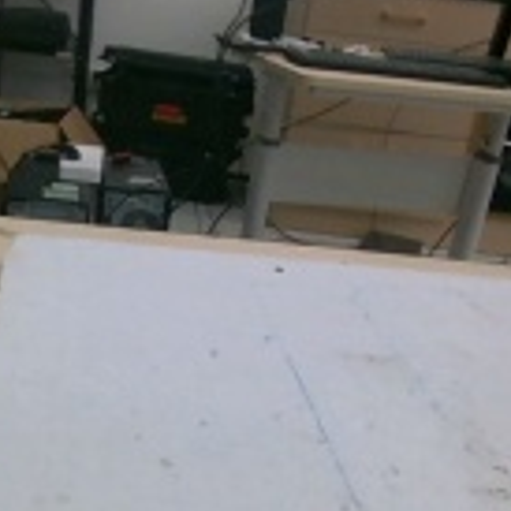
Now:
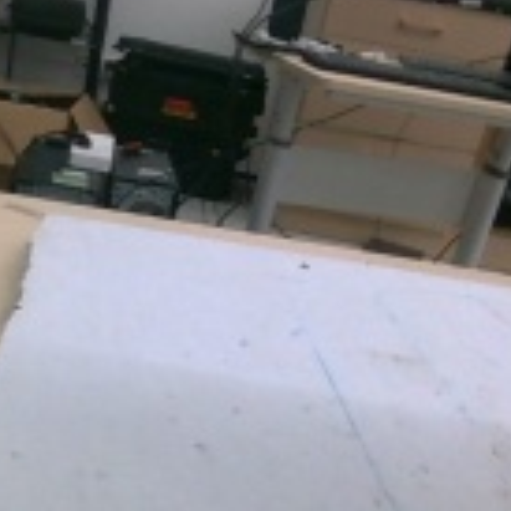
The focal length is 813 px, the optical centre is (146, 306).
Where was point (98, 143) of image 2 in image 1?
[87, 155]
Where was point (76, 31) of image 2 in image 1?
[61, 44]
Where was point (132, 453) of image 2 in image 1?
[95, 473]
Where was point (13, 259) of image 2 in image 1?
out of view
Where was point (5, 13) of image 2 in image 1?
out of view
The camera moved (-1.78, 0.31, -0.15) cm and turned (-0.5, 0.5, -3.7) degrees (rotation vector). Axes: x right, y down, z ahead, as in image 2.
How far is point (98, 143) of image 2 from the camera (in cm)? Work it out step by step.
Same point in image 1: (87, 155)
Lens distortion: small
With the camera's turn undone = (87, 155) rotated by (0.5, -0.5, 3.7) degrees = (90, 144)
Shift in x = 90 - 98 = -8 px, too small to triangulate
Depth ~ 182.1 cm
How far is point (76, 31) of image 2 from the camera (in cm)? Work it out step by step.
Same point in image 1: (61, 44)
Lens distortion: small
With the camera's turn undone = (61, 44) rotated by (0.5, -0.5, 3.7) degrees = (71, 31)
Shift in x = 71 - 76 = -5 px, too small to triangulate
Depth ~ 311.7 cm
